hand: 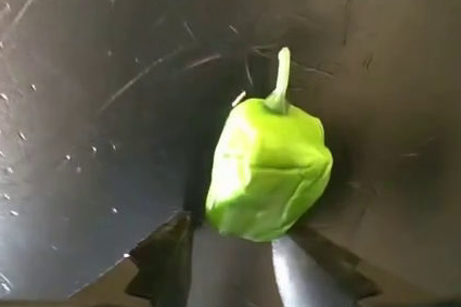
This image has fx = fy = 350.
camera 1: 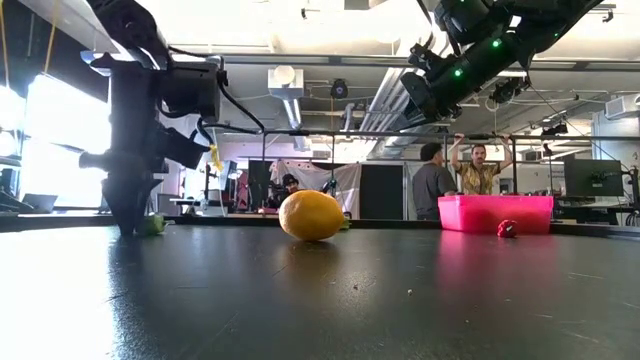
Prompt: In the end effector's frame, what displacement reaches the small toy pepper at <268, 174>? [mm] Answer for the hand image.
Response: 4 mm to the right, 27 mm up and 23 mm back

